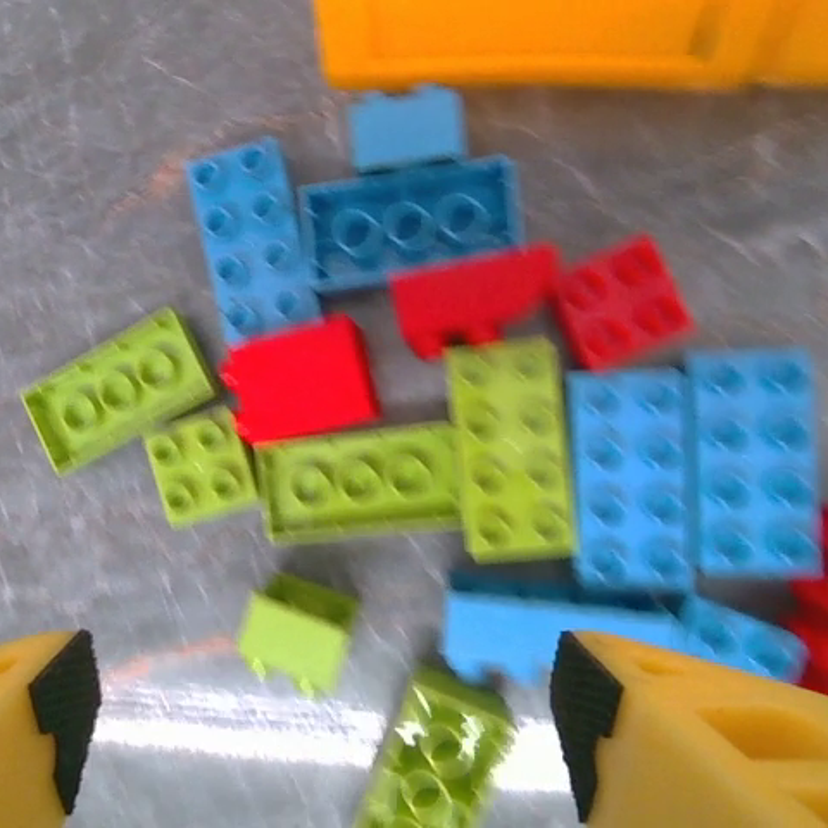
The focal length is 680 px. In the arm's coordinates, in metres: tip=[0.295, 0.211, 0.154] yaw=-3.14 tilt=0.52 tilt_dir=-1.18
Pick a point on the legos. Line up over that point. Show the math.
Legos: at (452, 440)
Spot straight below the gripper: (404, 528)
Offset right in the picture ≈ 0.015 m
Offset up in the picture ≈ 0.028 m
Picture right, in the arm's axes = (cos(yaw), sin(yaw)) = (cos(-3.14), sin(-3.14)) = (-1.000, -0.002)
Picture up, in the arm's axes = (-sin(yaw), cos(yaw)) = (0.002, -1.000)
Move = offset right × picture right + offset up × picture up = 0.015 × (-1.000, -0.002) + 0.028 × (0.002, -1.000) = (-0.015, -0.028) m
Goal = tip + move = (0.295, 0.211) + (-0.015, -0.028) = (0.280, 0.183) m
Length of the move = √((-0.015)² + (-0.028)²) = 0.032 m
Already lined up (within 0.02 m)? 0.032 ≥ 0.02, so no
